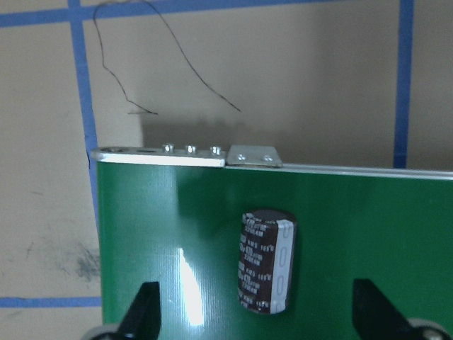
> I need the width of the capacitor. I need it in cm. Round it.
3
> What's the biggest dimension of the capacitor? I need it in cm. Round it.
6
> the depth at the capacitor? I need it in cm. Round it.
19
